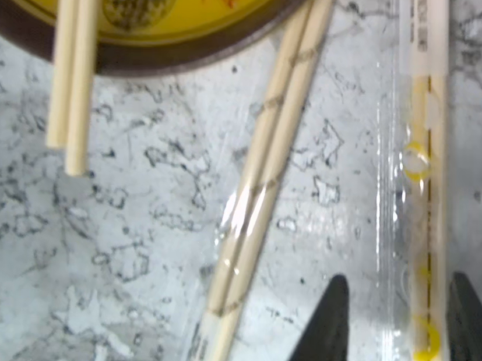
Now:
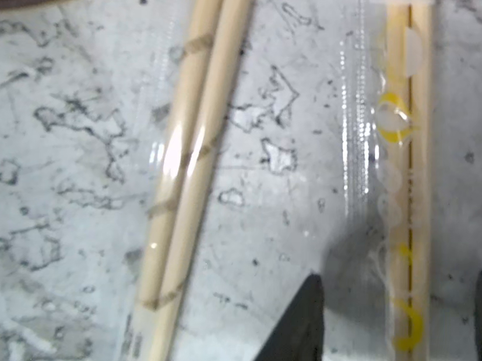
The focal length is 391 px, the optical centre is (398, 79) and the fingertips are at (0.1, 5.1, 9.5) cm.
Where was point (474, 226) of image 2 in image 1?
out of view
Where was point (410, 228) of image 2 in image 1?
[428, 253]
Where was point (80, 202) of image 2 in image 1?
[169, 224]
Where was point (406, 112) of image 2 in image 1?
[426, 156]
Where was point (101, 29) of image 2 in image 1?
[201, 90]
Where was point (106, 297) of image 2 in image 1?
[179, 307]
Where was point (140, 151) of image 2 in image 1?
[220, 184]
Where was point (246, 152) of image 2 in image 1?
[301, 187]
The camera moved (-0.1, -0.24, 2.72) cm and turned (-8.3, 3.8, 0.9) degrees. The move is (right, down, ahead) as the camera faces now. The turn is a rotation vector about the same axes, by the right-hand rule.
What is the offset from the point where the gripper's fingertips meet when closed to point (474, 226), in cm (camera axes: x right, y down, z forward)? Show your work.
In image 1: out of view, so can't triangulate
Depth by eye ≈ 9.4 cm
Right of the camera ≈ 1.8 cm
Down from the camera ≈ 3.3 cm
From the fingertips = (right, down, depth) − fingertips = (1.8, 3.3, 9.4) − (0.1, 5.1, 9.5) = (1.7, -1.8, -0.1) cm
Between the fingers? maybe
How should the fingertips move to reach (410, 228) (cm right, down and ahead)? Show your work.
In image 1: (428, 253)
Lens distortion: small, but non-square pixels can throw off triangulation
Depth by eye ≈ 9.3 cm
Right of the camera ≈ 0.3 cm
Down from the camera ≈ 3.3 cm
From the fingertips = (right, down, depth) − fingertips = (0.3, 3.3, 9.3) − (0.1, 5.1, 9.5) = (0.2, -1.8, -0.2) cm
Between the fingers? maybe
